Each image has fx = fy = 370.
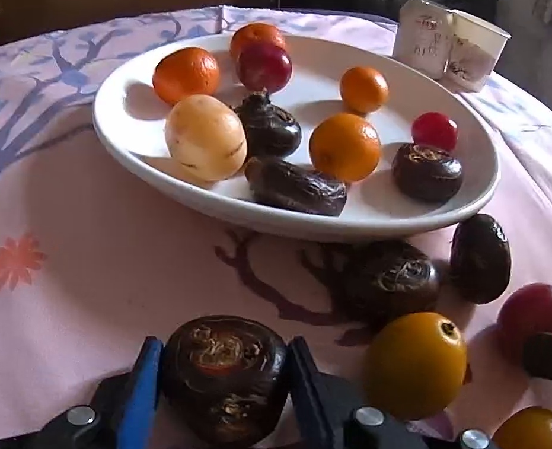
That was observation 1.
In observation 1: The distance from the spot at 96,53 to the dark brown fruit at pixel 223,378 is three hundred eighty-three millimetres.
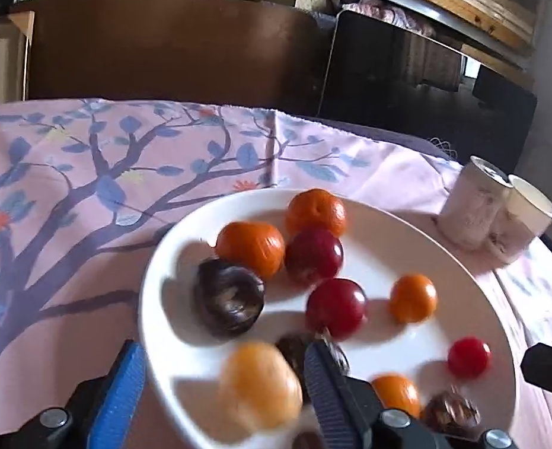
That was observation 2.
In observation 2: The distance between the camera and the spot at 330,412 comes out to eighty-five millimetres.
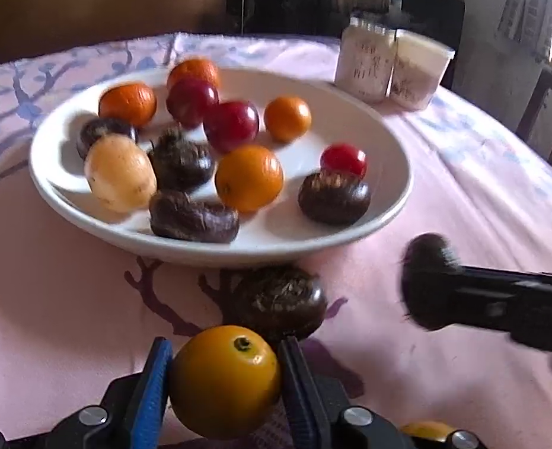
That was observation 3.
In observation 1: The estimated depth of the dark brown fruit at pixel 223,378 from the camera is ninety-seven millimetres.
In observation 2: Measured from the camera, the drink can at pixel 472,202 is three hundred forty-six millimetres away.
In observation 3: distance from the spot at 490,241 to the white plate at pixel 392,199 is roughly one hundred six millimetres
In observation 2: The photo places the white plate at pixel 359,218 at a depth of three hundred eleven millimetres.
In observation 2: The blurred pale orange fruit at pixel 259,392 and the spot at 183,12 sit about one thousand fifteen millimetres from each other.
